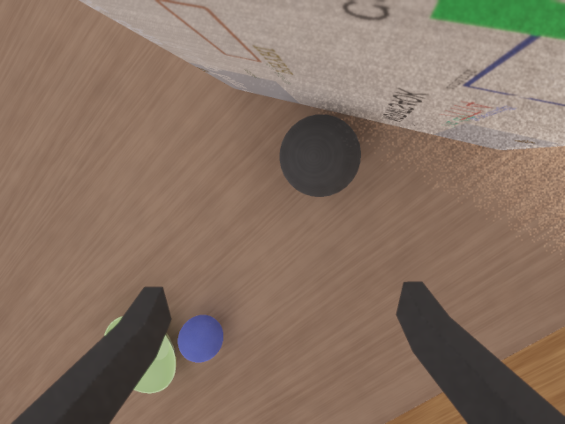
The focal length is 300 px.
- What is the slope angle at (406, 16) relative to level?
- Roughly 90°
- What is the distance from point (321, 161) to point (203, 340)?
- Roughly 18.1 cm
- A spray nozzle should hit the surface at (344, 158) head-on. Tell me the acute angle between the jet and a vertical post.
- Roughly 42°
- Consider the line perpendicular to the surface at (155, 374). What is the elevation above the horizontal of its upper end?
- Roughly 48°
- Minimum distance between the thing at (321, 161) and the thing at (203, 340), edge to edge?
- Roughly 14.5 cm
